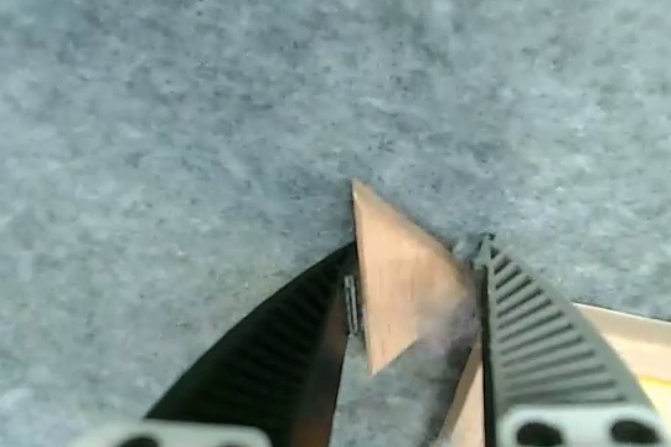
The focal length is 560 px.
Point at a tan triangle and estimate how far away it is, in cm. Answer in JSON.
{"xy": [412, 278], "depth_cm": 11.4}
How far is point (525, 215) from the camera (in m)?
0.106
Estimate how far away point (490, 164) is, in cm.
10.1
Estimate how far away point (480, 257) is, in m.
0.109
